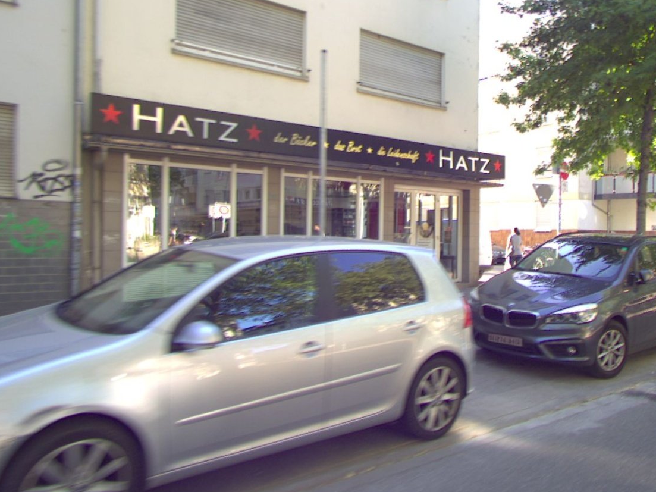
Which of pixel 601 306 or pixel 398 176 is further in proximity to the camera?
pixel 398 176

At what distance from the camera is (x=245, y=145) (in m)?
10.7

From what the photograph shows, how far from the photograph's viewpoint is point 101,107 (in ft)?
30.8

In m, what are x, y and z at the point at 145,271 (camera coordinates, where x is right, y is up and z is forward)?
(-1.34, -0.18, 4.47)

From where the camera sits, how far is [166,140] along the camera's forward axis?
10465mm

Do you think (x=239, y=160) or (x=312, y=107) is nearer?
(x=239, y=160)

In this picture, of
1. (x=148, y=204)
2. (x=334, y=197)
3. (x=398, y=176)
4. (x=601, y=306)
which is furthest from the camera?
(x=334, y=197)

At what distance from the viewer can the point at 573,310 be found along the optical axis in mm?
6157

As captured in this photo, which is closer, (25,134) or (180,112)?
(25,134)

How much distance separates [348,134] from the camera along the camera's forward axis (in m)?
12.1

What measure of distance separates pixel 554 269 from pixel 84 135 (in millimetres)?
7422

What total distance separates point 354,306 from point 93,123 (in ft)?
20.3

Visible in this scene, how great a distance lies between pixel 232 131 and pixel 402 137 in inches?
180

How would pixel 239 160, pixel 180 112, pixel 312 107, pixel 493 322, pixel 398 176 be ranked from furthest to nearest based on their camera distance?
pixel 398 176 > pixel 312 107 > pixel 239 160 > pixel 180 112 > pixel 493 322

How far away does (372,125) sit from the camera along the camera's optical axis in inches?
519

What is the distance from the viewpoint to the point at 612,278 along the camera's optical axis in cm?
661

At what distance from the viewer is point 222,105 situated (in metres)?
11.1

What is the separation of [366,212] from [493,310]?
279 inches

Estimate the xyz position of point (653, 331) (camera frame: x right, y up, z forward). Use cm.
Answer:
(400, -101, 699)

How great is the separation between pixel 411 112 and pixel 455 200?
2915mm

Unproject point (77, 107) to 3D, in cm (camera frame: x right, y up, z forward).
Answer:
(-389, 208, 948)

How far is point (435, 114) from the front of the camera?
14272 mm

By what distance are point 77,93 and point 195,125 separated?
1844 millimetres
